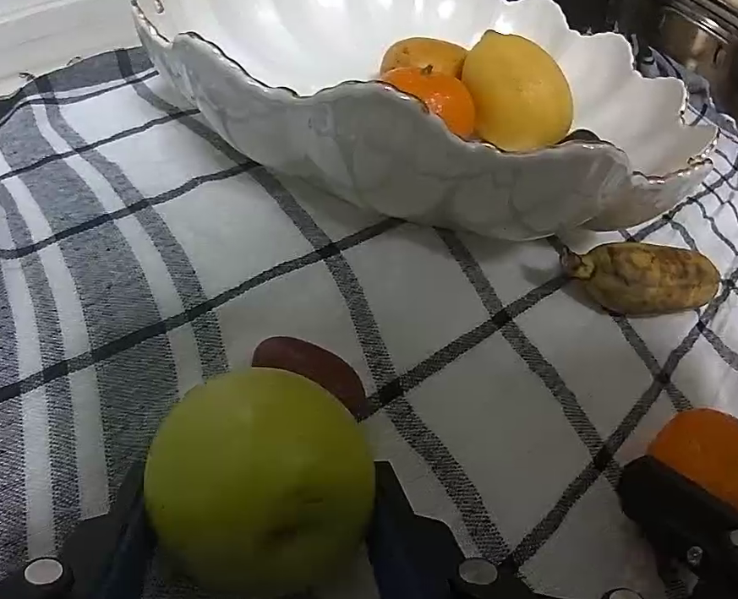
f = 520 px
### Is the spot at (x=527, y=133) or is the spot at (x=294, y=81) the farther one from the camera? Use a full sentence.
For the spot at (x=527, y=133) versus the spot at (x=294, y=81), the deeper object is the spot at (x=294, y=81).

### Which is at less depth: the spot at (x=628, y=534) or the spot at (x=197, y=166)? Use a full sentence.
From the camera's viewpoint, the closer of the spot at (x=628, y=534) and the spot at (x=197, y=166) is the spot at (x=628, y=534).

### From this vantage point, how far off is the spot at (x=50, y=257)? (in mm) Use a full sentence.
The camera sees the spot at (x=50, y=257) at a depth of 164 millimetres.

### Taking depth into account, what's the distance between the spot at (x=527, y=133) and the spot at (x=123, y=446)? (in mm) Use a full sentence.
A string stretched from the spot at (x=527, y=133) to the spot at (x=123, y=446) would measure 213 millimetres.

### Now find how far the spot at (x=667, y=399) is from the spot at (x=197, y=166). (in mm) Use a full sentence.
The 3D distance between the spot at (x=197, y=166) and the spot at (x=667, y=399) comes to 217 millimetres.

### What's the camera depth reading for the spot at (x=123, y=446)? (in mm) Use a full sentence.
By my estimate, the spot at (x=123, y=446) is 124 millimetres from the camera.

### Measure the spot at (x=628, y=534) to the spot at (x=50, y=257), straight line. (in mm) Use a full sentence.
The distance of the spot at (x=628, y=534) from the spot at (x=50, y=257) is about 218 millimetres.

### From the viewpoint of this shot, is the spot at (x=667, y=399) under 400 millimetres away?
Yes.

